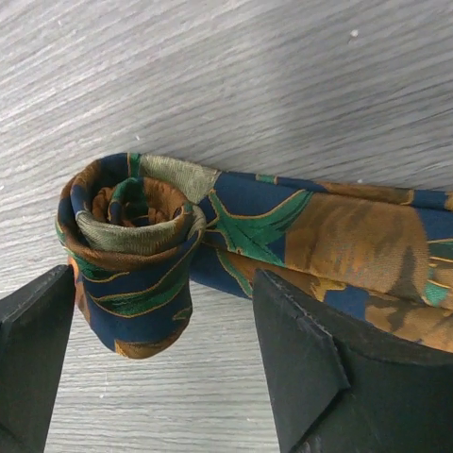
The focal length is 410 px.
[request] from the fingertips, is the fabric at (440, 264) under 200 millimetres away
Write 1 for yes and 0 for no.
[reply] 1
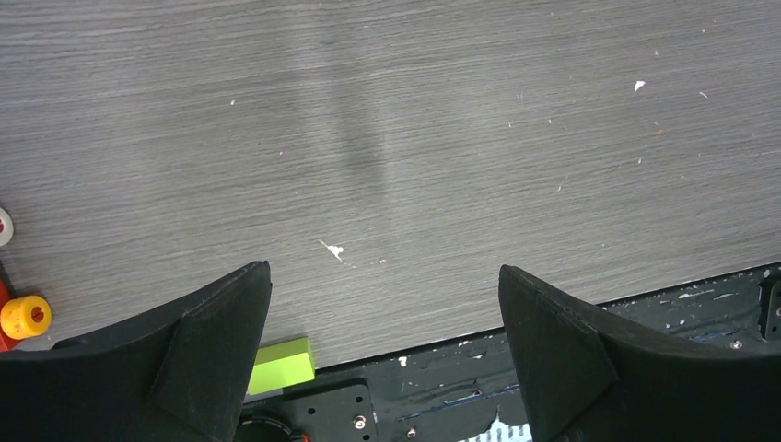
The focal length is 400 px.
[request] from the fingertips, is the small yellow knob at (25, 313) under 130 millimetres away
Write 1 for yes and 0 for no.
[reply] 0
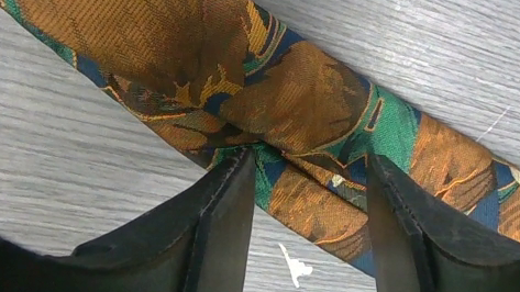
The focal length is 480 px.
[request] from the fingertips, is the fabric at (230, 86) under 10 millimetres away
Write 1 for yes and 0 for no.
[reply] 0
